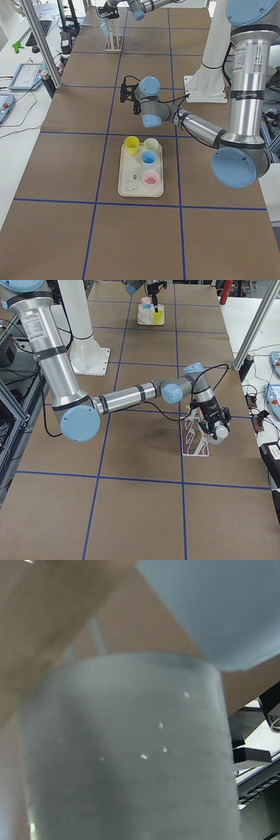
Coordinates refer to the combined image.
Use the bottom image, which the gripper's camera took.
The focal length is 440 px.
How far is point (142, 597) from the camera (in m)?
0.31
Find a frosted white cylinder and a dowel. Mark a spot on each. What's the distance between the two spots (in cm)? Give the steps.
Frosted white cylinder: pixel (128, 777), depth ≈ 10.4 cm
Dowel: pixel (63, 634), depth ≈ 7.2 cm
Difference in the image plane ≈ 3.6 cm
Depth difference = 10.4 - 7.2 = 3.2 cm
Straight-line distance = √(difference in the image plane² + depth difference²) = √(3.6² + 3.2²) = 4.8 cm
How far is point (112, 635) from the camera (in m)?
0.34
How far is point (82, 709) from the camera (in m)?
0.11
